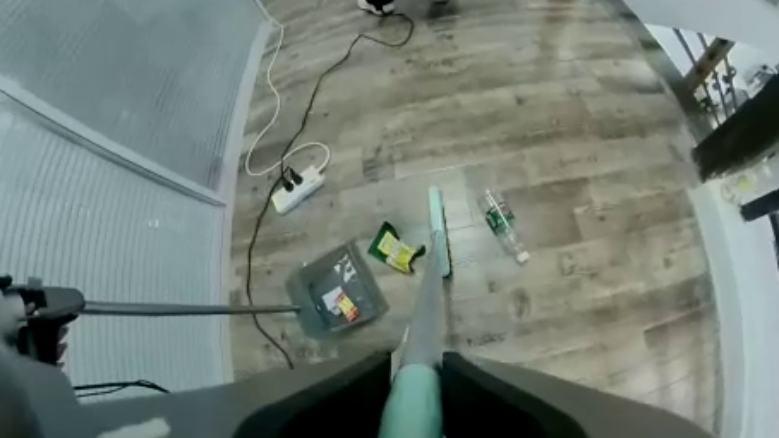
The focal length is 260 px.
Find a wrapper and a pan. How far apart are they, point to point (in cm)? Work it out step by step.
Wrapper: at (393, 248), depth ≈ 80.4 cm
Pan: at (337, 294), depth ≈ 79.5 cm
Gap across the image ≈ 23.5 cm
Depth gap = 80.4 - 79.5 = 0.9 cm
Distance = √(gap across the image² + depth gap²) = √(23.5² + 0.9²) = 23.5 cm
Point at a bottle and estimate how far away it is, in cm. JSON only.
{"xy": [507, 227], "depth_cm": 74.4}
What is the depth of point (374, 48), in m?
1.082
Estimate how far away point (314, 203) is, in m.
0.919
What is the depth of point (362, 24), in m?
1.154
